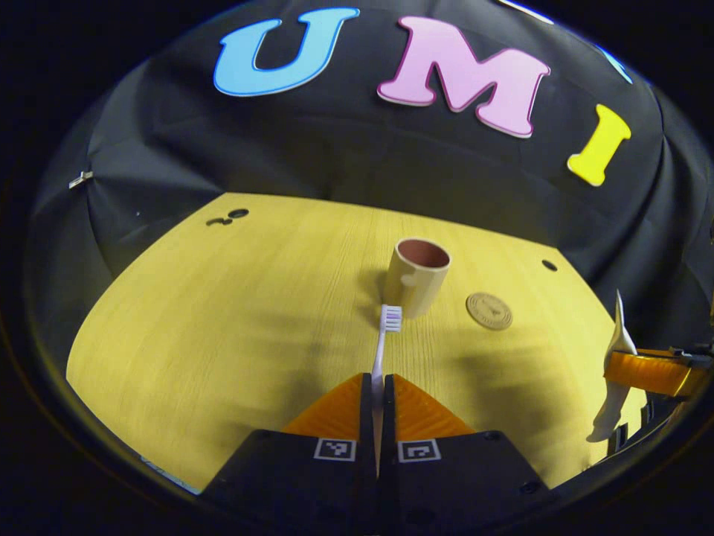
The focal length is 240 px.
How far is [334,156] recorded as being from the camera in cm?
49.3

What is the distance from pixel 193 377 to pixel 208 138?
0.59 meters

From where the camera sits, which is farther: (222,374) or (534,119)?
(534,119)

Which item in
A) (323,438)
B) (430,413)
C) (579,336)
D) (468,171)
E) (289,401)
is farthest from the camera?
(468,171)

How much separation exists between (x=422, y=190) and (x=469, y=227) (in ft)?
0.60

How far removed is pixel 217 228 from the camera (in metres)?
0.47

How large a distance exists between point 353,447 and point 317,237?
1.447 feet

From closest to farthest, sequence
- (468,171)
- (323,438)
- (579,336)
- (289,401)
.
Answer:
(323,438) → (289,401) → (579,336) → (468,171)

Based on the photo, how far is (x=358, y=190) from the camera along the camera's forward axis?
0.56 meters

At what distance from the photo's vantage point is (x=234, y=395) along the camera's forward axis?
0.660 ft

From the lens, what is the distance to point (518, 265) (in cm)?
48.1

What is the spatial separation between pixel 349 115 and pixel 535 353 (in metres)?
0.61

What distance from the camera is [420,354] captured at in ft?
0.91

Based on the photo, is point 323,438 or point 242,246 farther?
point 242,246

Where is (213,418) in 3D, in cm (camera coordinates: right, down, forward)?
(-16.0, 17.8, 17.0)

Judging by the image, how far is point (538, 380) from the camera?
0.769ft

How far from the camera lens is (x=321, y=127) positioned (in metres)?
0.43

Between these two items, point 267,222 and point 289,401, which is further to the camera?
point 267,222

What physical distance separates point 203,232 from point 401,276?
44.1cm

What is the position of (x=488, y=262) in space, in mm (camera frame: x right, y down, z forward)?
(291, -16, 473)

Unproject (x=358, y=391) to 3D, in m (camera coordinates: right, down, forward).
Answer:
(0.000, 0.076, 0.114)

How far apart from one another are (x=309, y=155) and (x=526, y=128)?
20.21 inches

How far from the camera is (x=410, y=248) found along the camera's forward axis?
0.33 m
